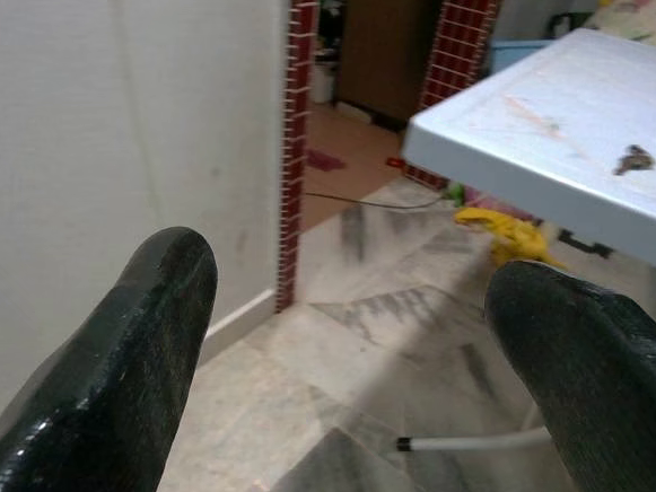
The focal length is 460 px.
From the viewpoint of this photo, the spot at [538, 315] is 8.8 cm away.
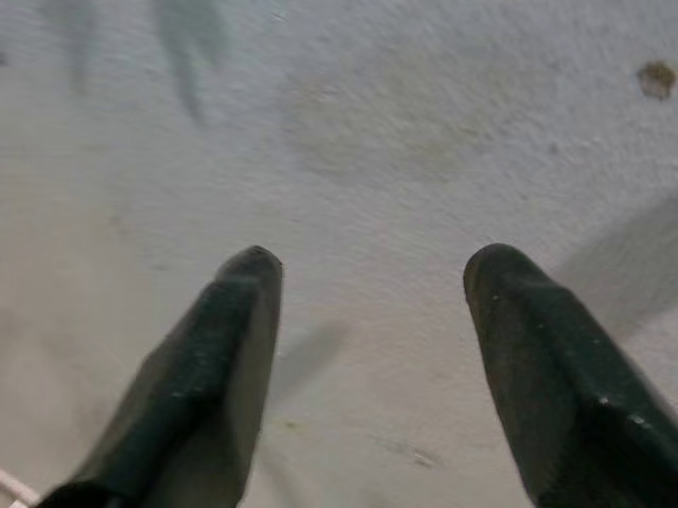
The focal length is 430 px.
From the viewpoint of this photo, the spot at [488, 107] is 11.2 cm away.
